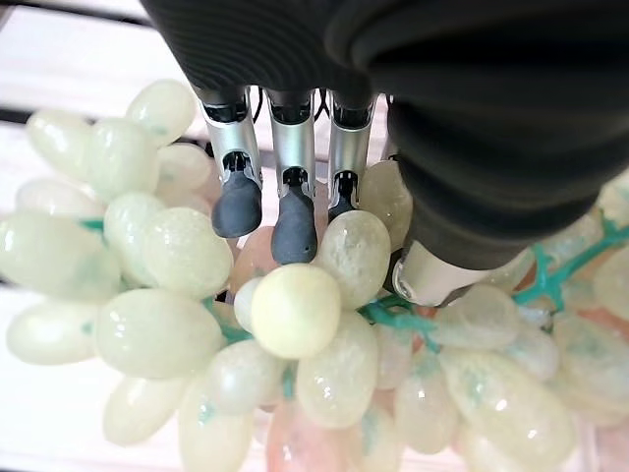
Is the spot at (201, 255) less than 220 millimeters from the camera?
yes
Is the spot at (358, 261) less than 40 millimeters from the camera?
no
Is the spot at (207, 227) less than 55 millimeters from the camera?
no
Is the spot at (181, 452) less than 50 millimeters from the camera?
no
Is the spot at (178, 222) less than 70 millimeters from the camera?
no
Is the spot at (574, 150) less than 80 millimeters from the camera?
yes
